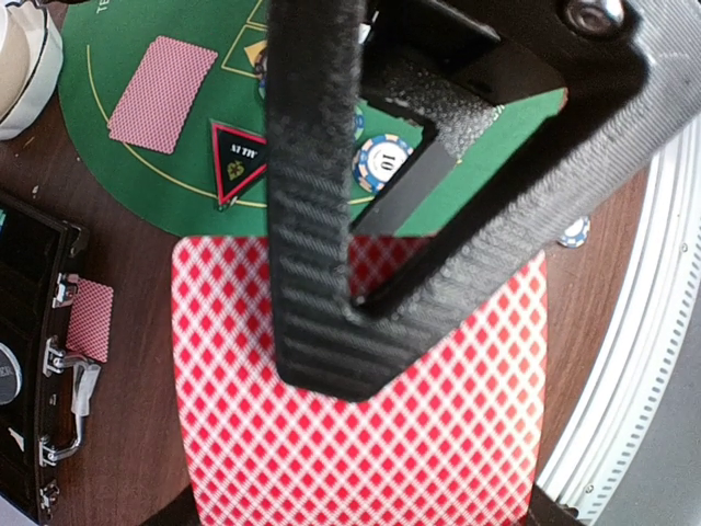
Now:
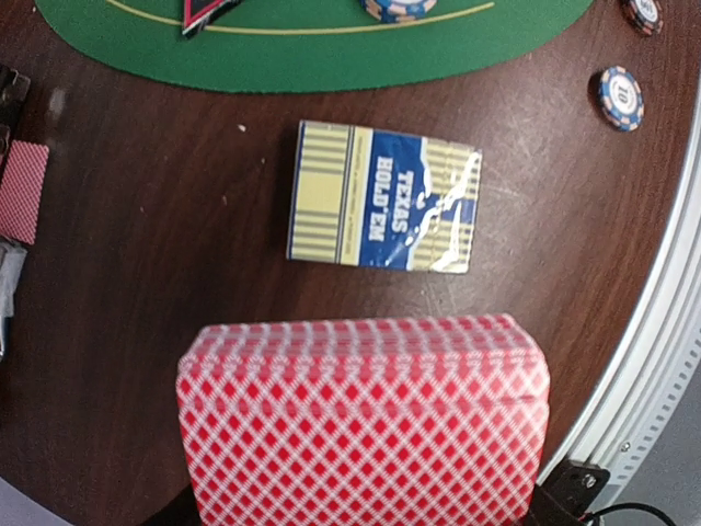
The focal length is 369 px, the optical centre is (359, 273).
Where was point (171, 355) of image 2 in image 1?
hidden
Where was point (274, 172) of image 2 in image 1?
hidden
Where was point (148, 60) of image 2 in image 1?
[191, 226]
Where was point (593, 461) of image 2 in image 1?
[561, 502]
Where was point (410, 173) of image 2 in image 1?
hidden
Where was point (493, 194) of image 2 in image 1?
hidden
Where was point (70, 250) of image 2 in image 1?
[139, 368]
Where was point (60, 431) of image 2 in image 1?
[128, 499]
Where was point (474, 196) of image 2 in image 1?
hidden
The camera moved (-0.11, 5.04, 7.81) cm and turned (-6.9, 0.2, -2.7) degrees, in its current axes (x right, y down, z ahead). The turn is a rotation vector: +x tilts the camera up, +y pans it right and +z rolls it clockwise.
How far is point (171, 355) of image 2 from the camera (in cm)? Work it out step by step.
Match in image 1: hidden, so can't triangulate
Depth by eye ≈ 19.4 cm
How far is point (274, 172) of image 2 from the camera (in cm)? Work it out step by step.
Match in image 1: hidden, so can't triangulate
Depth by eye ≈ 18.2 cm
